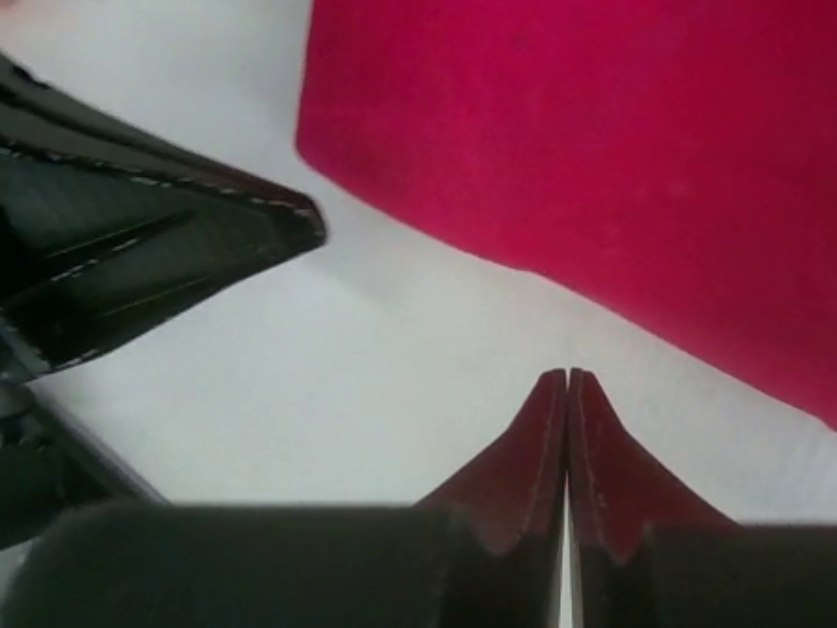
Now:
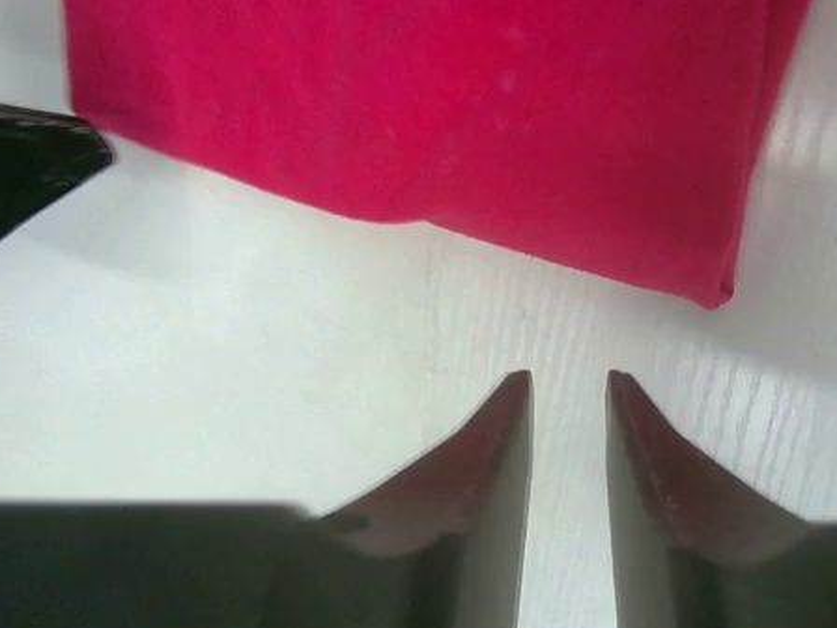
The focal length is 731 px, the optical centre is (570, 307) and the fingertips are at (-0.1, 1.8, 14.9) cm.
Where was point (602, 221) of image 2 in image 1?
[747, 331]
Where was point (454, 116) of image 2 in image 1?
[622, 207]
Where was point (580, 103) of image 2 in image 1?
[742, 219]
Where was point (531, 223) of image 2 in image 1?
[681, 318]
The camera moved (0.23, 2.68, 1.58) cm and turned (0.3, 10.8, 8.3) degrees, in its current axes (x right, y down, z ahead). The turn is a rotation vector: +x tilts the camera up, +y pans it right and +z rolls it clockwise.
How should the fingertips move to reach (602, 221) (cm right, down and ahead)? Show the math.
Same point in image 1: (747, 331)
Lens distortion: small
Without the rotation = (747, 331) rotated by (-0.3, -10.8, -8.3) degrees = (608, 319)
Parallax in y = 319 - 221 = 98 px
Pixels from centre = 319 - 307 = 12 px
Depth = (focal length * move down - pixels from centre * move ahead) / parallax = (731 * 2.68 - 12 * 1.58) / 98 = (1959.08 - 18.96) / 98 = 1940.12 / 98 = 19.8 cm
Right of the camera = (x - centre x) * depth / focal length = (602 - 570) * 19.8 / 731 = 0.9 cm
Down from the camera = (y - centre y) * depth / focal length = (221 - 307) * 19.8 / 731 = -2.3 cm
Offset = (right, down, depth) - fingertips = (0.9, -2.3, 19.8) - (-0.1, 1.8, 14.9) = (1.0, -4.1, 4.9) cm
Between the fingers? no
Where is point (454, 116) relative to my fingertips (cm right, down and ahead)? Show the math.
Same point in image 1: (622, 207)
Lens distortion: small
Without the rotation = (622, 207) rotated by (-0.3, -10.8, -8.3) degrees = (469, 214)
Parallax in y = 214 - 116 = 98 px
Pixels from centre = 214 - 307 = -93 px
Depth = (focal length * move down - pixels from centre * move ahead) / parallax = (731 * 2.68 - (-93) * 1.58) / 98 = (1959.08 - (-146.94)) / 98 = 2106.02 / 98 = 21.5 cm
Right of the camera = (x - centre x) * depth / focal length = (454 - 570) * 21.5 / 731 = -3.4 cm
Down from the camera = (y - centre y) * depth / focal length = (116 - 307) * 21.5 / 731 = -5.6 cm
Offset = (right, down, depth) - fingertips = (-3.4, -5.6, 21.5) - (-0.1, 1.8, 14.9) = (-3.3, -7.4, 6.6) cm
Between the fingers? no
